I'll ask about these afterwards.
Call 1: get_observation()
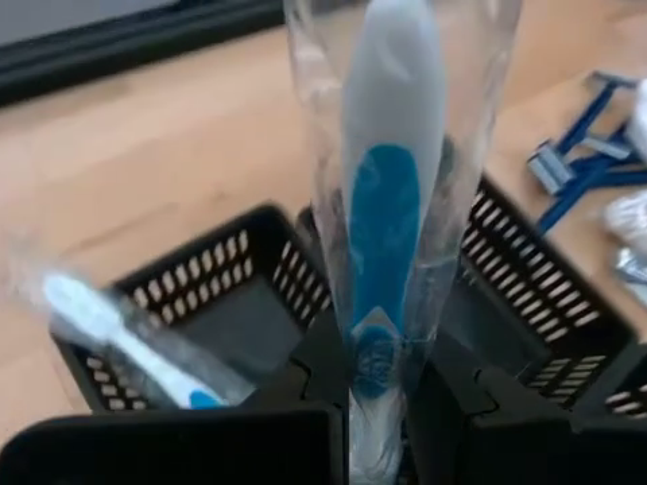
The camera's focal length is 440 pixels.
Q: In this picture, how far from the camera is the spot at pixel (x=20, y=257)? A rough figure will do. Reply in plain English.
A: Somewhere near 9 inches.
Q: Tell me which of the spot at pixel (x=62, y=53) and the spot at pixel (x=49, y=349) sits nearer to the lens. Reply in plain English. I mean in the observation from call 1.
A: The spot at pixel (x=49, y=349) is closer to the camera.
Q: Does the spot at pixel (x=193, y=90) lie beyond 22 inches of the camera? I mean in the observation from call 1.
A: No.
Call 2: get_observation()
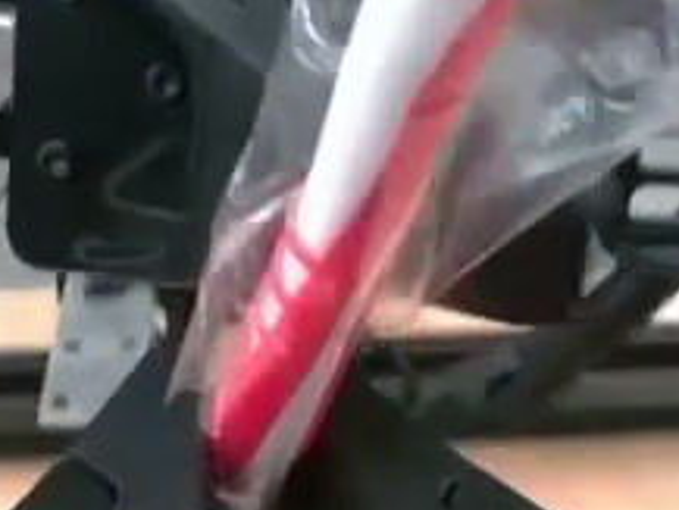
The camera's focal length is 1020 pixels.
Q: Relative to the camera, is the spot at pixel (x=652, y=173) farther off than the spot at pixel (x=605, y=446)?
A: No.
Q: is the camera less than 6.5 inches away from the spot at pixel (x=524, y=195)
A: Yes.
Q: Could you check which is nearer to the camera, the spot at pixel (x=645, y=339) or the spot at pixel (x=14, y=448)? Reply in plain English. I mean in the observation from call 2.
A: The spot at pixel (x=14, y=448) is nearer the lens.
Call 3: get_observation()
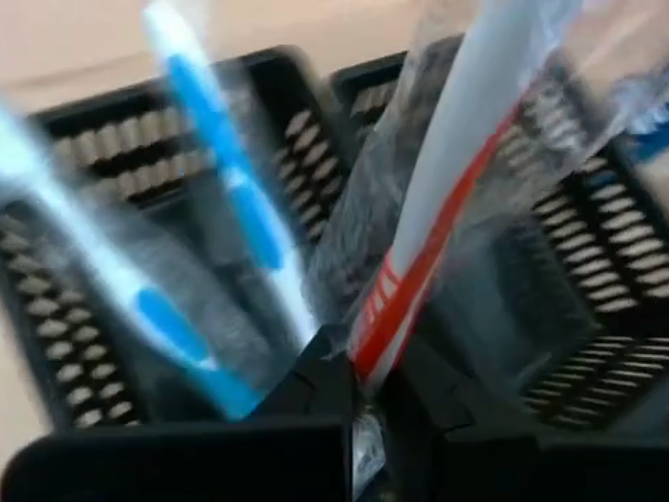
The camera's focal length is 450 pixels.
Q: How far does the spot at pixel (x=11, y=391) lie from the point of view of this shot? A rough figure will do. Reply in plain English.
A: Maybe 6 inches.
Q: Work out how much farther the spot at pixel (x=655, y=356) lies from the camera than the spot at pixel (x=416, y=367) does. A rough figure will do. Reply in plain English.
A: The spot at pixel (x=655, y=356) is farther by 4 inches.
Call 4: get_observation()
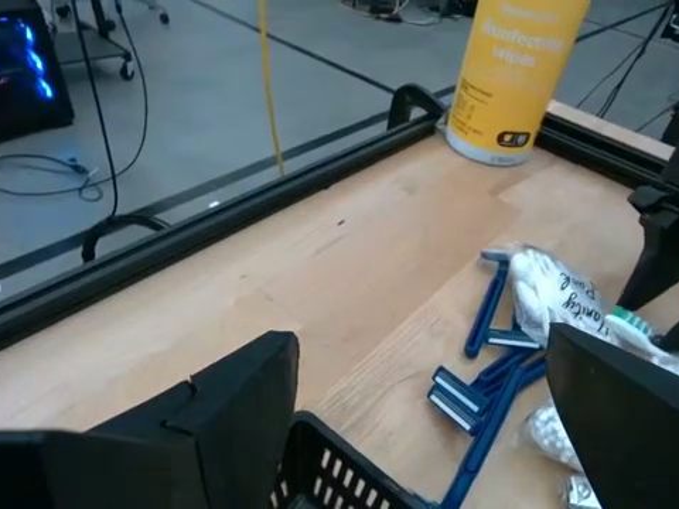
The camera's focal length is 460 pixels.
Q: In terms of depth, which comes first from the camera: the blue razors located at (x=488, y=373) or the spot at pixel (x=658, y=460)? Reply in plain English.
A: The spot at pixel (x=658, y=460) is nearer.
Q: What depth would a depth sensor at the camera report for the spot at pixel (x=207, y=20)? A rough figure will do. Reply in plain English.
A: 138 inches or so.
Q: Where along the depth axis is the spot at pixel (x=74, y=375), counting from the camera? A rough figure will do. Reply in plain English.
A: The depth is 11 inches.
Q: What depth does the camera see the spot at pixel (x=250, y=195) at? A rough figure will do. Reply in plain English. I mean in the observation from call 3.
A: 6 inches.
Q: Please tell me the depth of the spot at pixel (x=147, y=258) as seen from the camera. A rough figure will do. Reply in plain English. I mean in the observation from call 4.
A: 14 inches or so.
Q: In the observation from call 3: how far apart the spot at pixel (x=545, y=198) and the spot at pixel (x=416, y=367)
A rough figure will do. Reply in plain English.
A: approx 7 inches
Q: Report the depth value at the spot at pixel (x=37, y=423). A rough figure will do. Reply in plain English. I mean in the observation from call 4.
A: Maybe 10 inches.
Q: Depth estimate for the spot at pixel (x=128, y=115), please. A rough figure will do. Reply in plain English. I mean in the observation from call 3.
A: Somewhere near 5 inches.
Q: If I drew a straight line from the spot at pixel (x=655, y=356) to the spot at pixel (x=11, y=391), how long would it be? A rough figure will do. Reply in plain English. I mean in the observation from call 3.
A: Just about 9 inches.
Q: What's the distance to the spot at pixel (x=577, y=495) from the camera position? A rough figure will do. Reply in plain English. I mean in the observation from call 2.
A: 18 inches, roughly.
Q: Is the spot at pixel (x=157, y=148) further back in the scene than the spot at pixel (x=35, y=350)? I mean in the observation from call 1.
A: Yes.
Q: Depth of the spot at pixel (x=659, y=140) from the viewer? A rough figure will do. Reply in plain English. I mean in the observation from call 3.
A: It's about 10 inches away.
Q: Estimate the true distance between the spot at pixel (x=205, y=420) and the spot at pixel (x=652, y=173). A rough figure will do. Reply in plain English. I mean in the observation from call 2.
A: 5 inches or so.
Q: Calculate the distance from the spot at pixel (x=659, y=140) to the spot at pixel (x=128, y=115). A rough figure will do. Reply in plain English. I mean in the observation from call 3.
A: My estimate is 11 inches.
